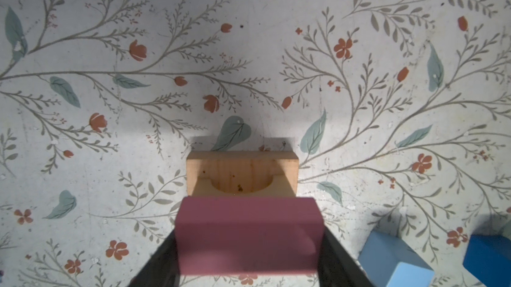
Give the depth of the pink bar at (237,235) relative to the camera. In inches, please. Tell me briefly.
In this image, the depth of the pink bar at (237,235) is roughly 3 inches.

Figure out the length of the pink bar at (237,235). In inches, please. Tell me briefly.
The longest side of the pink bar at (237,235) is approximately 2 inches.

